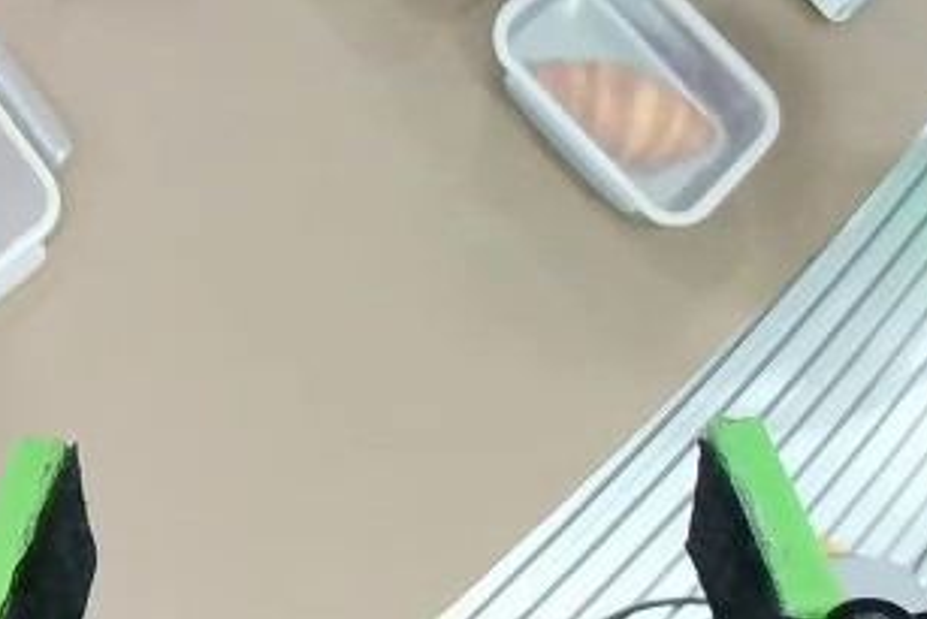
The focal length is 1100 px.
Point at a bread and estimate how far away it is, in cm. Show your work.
Position in the image: (623, 107)
Endpoints: (565, 60), (688, 158)
Apparent size = √((688 − 565)² + (158 − 60)²) = 157 px
Real size ≈ 11.1 cm
Depth = focal length × real size / apparent size = 1100 × 11.1 / 157 = 77.8 cm
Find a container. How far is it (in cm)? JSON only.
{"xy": [596, 4], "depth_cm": 78.4}
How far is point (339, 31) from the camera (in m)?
0.754
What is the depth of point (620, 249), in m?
0.744
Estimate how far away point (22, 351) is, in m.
0.668
